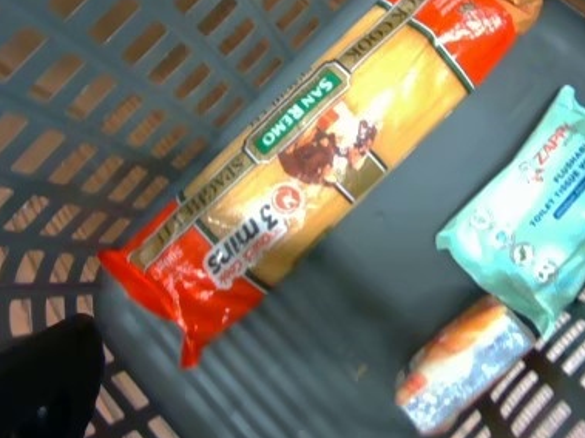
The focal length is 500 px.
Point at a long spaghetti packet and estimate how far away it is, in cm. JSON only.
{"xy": [277, 188], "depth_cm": 30.6}
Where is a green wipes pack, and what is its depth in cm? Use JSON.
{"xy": [524, 236], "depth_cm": 28.9}
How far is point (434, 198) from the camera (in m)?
0.325
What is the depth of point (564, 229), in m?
0.284
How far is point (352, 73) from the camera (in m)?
0.316
